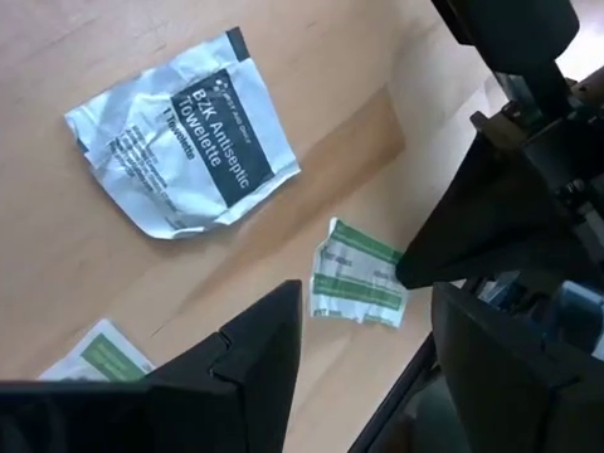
1. Suppose a bug flipped the camera feed horizontally. Would the green-white strip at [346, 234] then show up to the left or right of the white packet at [179, 132]?
Left.
2. If a push sent the white packet at [179, 132] sliding toward the green-white strip, which direction would it head from the camera's viewpoint, left or right?
Right.
